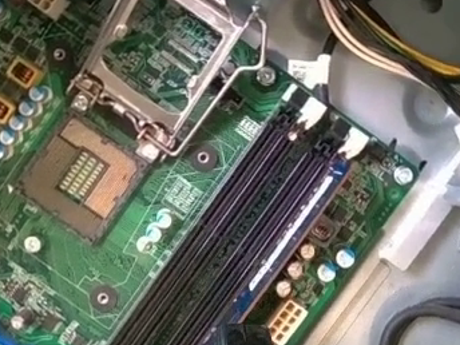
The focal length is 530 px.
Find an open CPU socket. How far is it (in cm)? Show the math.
Location: (82, 169)
Edge pixels: (43, 149), (121, 204)
Size in pixels = √((121 − 43)² + (204 − 149)²) = 95 px
Physical size ≈ 4.0 cm
Depth = focal length × physical size ÷ size in pixels = 530 × 4.0 ÷ 95 = 22.3 cm
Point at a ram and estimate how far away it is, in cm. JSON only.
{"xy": [302, 215], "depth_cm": 21.1}
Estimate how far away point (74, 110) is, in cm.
22.3
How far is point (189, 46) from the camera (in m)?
0.22
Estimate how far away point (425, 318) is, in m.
0.24
